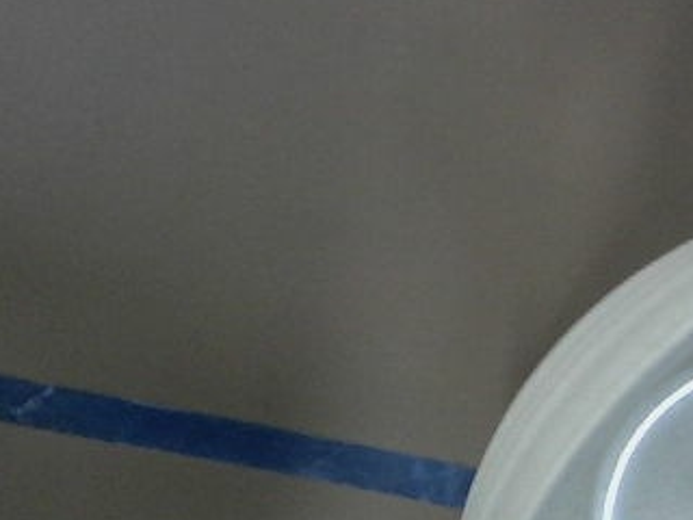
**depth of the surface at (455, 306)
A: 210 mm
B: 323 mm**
A

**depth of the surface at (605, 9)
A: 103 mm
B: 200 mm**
B

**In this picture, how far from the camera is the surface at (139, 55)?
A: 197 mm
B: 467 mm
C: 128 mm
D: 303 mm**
A

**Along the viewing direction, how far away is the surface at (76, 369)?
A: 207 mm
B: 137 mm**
A

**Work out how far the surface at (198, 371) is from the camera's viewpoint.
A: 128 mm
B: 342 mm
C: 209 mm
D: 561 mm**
C

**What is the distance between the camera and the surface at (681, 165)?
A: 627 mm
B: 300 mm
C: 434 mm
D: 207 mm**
D

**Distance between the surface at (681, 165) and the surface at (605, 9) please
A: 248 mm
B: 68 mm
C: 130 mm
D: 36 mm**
D

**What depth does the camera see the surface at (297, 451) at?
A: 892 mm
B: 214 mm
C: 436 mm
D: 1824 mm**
B

